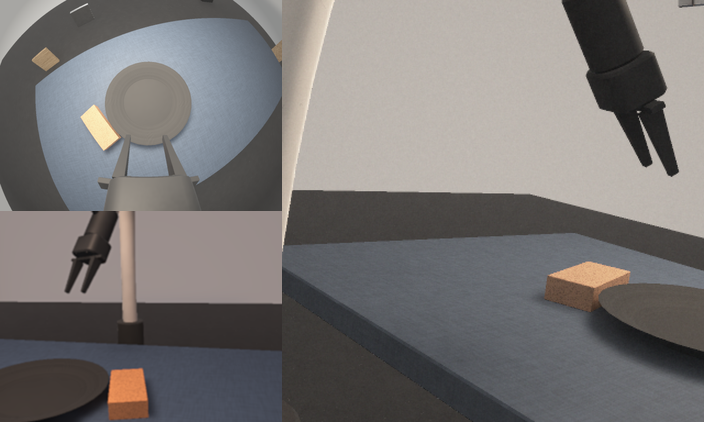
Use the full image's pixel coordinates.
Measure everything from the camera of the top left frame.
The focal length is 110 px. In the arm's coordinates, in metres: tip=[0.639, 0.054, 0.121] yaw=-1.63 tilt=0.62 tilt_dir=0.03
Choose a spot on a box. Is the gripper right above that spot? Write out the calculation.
Box: pixel (100, 127)
Going straight down, the gripper lands at: (147, 134)
Gap right in the picture ~ -0.134 m
Gap up in the picture ~ 0.013 m
Picture right, in the arm's axes = (cos(yaw), sin(yaw)) = (cos(-1.63), sin(-1.63)) = (-0.059, -0.998)
Picture up, in the arm's axes = (-sin(yaw), cos(yaw)) = (0.998, -0.059)
Move = gap right * picture right + gap up * picture up = -0.134 * (-0.059, -0.998) + 0.013 * (0.998, -0.059) = (0.021, 0.133) m
New position = tip + move = (0.639, 0.054) + (0.021, 0.133) = (0.660, 0.187) m
Distance to move = sqrt(0.021**2 + 0.133**2) = 0.135 m
Lined up (within 0.02 m)? 0.135 >= 0.02, so no
